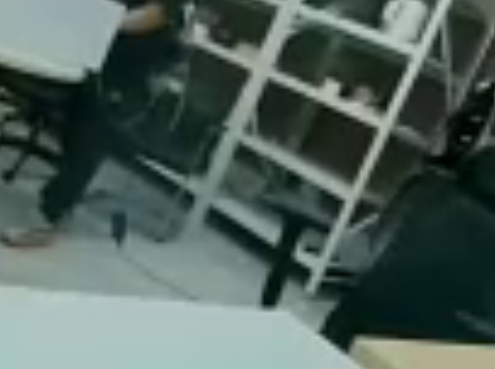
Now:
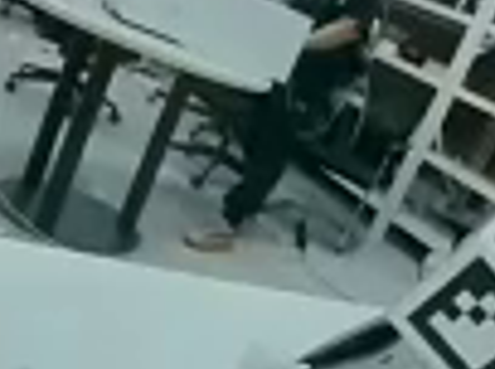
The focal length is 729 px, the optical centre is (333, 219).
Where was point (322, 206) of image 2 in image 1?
[140, 195]
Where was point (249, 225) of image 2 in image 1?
[68, 219]
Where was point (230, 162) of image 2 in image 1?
[42, 154]
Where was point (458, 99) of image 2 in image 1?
[271, 81]
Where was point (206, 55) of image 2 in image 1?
[15, 45]
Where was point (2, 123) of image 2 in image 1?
out of view
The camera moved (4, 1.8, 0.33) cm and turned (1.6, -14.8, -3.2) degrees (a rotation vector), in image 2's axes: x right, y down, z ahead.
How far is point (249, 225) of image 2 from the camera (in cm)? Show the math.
Same point in image 1: (68, 219)
Lens distortion: too large to triangulate
Depth by eye: about 344.6 cm
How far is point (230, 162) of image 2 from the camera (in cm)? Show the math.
Same point in image 1: (42, 154)
Lens distortion: too large to triangulate
Depth by eye: about 392.8 cm
